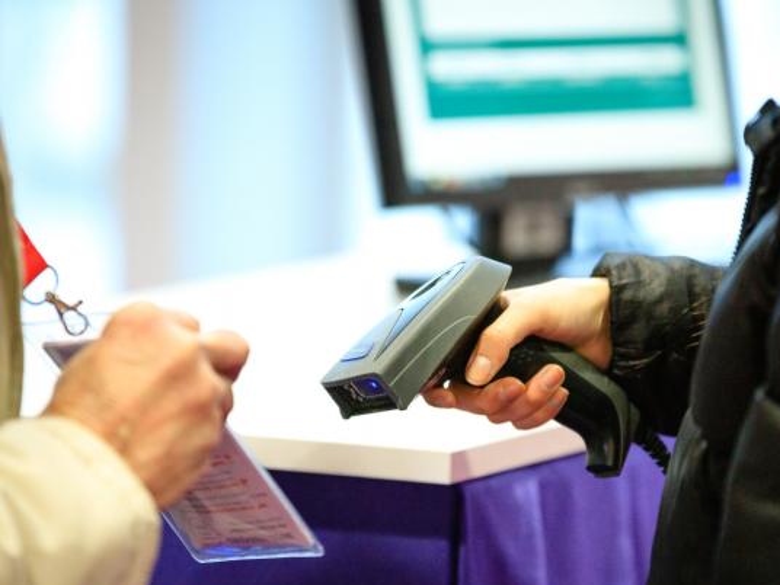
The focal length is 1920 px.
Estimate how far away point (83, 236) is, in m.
2.108
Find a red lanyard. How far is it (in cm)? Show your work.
Pixel: (51, 294)
Edge pixels: (16, 221), (80, 333)
Apparent span = sqrt((80 - 16)^2 + (333 - 221)^2) = 129 px
Actual span ≈ 7.2 cm
Depth = focal length * actual span / apparent span = 1920 * 7.2 / 129 = 107.2 cm
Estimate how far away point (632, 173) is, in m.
1.861
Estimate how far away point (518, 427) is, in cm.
124.9
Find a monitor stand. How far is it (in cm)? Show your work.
Pixel: (515, 240)
Edge pixels: (395, 280), (571, 224)
Apparent span = sqrt((571 - 395)^2 + (280 - 224)^2) = 185 px
Actual span ≈ 17.7 cm
Depth = focal length * actual span / apparent span = 1920 * 17.7 / 185 = 183.7 cm
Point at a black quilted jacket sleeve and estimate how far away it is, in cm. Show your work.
Pixel: (657, 329)
Edge pixels: (657, 258), (659, 431)
Apparent span = sqrt((659 - 657)^2 + (431 - 258)^2) = 173 px
Actual span ≈ 11.2 cm
Depth = focal length * actual span / apparent span = 1920 * 11.2 / 173 = 124.3 cm
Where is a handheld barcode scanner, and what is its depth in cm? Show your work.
Pixel: (450, 345)
Edge pixels: (371, 331), (662, 444)
Apparent span = sqrt((662 - 371)^2 + (444 - 331)^2) = 312 px
Actual span ≈ 18.6 cm
Depth = focal length * actual span / apparent span = 1920 * 18.6 / 312 = 114.5 cm
